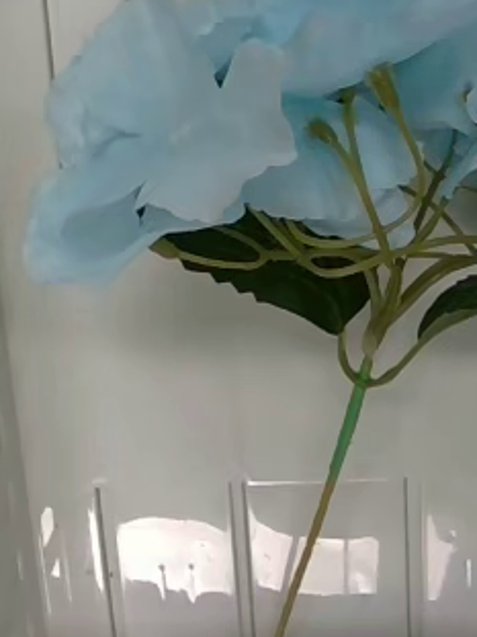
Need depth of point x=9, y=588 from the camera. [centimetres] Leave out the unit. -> 28.2
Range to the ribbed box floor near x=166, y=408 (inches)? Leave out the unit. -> 11.0
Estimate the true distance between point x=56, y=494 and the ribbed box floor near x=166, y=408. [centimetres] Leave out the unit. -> 5.2
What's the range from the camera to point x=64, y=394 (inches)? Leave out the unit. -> 11.1
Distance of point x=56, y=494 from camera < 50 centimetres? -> Yes.
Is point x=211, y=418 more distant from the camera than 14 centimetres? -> Yes.
